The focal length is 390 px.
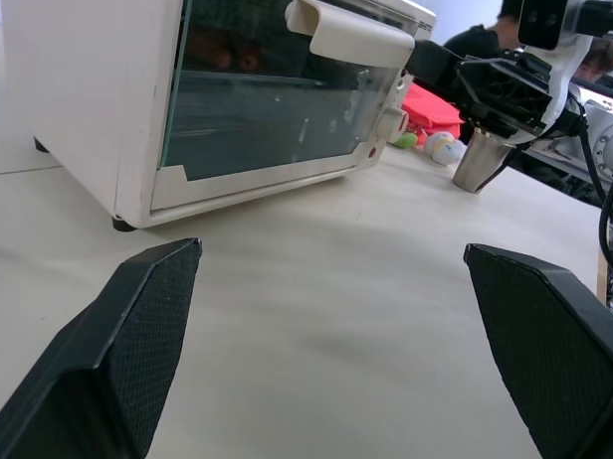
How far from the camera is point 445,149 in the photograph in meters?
0.631

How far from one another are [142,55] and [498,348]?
196 mm

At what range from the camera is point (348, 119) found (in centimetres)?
37.7

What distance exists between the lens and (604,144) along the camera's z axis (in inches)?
12.14

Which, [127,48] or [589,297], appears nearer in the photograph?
[589,297]

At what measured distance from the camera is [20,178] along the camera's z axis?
288 millimetres

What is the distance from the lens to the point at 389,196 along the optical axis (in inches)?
18.72

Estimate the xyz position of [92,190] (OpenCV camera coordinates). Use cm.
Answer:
(-14.2, -2.6, 25.7)

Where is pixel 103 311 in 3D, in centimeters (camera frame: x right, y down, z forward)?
(-3.3, 1.4, 6.4)

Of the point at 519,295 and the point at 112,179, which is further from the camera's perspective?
the point at 112,179

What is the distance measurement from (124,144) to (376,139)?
291mm

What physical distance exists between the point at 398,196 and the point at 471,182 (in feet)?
0.465

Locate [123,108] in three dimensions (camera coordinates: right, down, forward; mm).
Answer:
(-99, -66, 212)

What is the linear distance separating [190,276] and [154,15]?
0.144 meters

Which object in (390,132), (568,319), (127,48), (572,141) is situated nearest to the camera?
(568,319)

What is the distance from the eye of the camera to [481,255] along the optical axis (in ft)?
0.313

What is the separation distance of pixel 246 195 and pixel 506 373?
9.79 inches

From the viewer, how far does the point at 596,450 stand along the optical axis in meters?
0.060

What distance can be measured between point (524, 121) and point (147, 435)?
27.3 cm

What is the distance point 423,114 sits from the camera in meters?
0.658

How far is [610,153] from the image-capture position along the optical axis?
307 mm

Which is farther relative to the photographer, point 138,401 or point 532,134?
point 532,134

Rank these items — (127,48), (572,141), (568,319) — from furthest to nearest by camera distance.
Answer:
(572,141) > (127,48) > (568,319)
